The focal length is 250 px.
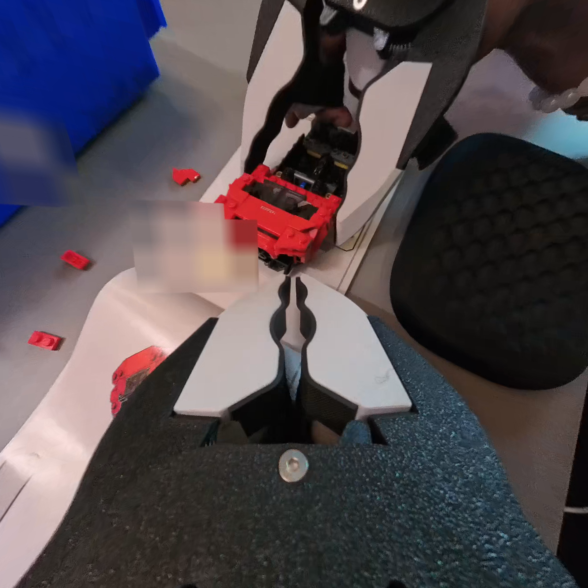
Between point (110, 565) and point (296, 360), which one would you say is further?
point (296, 360)

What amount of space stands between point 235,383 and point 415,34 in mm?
160

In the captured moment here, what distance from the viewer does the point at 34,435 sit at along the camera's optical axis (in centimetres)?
13.7

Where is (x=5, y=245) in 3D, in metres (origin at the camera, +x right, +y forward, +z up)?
(-0.200, 0.171, 0.034)

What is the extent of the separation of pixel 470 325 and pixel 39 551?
25.6 cm

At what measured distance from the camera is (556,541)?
0.131 meters

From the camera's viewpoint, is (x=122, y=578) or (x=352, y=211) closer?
(x=122, y=578)

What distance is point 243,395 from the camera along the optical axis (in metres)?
0.068

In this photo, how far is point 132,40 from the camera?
7.11 inches

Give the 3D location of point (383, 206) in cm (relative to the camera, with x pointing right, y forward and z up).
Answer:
(6.8, 18.9, 6.7)

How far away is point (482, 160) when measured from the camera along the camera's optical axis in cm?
18.1

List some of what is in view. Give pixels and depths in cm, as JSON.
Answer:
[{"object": "small plate", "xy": [75, 259], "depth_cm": 16.5}, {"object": "black chair seat", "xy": [496, 261], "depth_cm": 15.7}, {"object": "blue bin", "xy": [63, 70], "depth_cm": 15.6}]

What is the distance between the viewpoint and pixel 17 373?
0.148 meters

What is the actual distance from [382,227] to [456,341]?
0.092m

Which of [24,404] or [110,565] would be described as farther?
[24,404]

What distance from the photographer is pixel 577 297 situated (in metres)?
0.151

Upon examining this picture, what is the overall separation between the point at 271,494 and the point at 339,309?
0.216 ft

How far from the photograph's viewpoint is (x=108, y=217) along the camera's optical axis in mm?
180
